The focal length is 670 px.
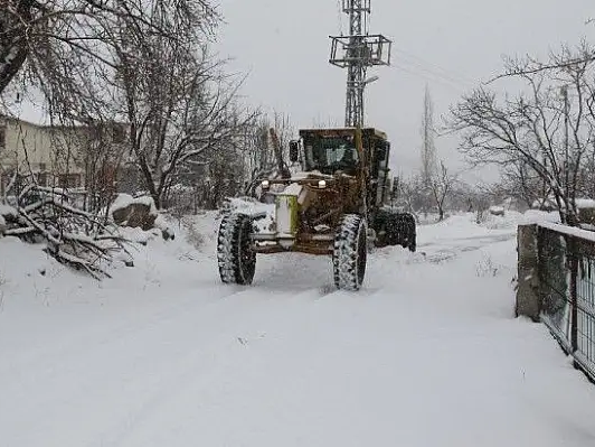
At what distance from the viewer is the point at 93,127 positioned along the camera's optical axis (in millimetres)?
9258

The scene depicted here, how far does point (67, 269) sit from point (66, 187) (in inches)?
106

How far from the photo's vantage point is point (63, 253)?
29.9ft

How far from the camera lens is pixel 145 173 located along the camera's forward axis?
63.7 feet

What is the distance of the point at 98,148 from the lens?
444 inches

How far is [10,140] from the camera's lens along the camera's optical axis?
32.6 metres

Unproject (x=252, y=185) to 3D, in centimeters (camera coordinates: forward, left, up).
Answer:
(2349, 159, 133)

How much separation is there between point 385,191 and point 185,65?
5.94m

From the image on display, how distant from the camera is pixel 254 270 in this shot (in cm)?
1042

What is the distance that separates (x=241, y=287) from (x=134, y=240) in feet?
13.1

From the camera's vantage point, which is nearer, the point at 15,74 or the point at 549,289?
the point at 549,289

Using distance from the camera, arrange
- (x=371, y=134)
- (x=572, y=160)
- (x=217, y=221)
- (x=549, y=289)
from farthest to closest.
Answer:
(x=217, y=221)
(x=572, y=160)
(x=371, y=134)
(x=549, y=289)

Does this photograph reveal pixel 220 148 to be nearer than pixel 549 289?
No

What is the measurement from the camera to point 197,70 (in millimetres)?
16667

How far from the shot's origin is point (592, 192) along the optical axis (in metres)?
16.0

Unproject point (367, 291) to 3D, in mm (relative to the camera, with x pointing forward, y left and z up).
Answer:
(9191, -947, -927)

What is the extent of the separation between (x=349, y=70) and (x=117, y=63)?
21769 mm

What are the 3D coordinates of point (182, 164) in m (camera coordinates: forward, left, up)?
(22.56, 3.86, 2.00)

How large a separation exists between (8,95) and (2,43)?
2.08 meters

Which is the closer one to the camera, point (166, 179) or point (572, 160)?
point (572, 160)

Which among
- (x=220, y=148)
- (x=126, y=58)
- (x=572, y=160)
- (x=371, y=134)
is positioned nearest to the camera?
(x=126, y=58)

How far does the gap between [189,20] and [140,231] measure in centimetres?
568

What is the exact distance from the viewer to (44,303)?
7598mm
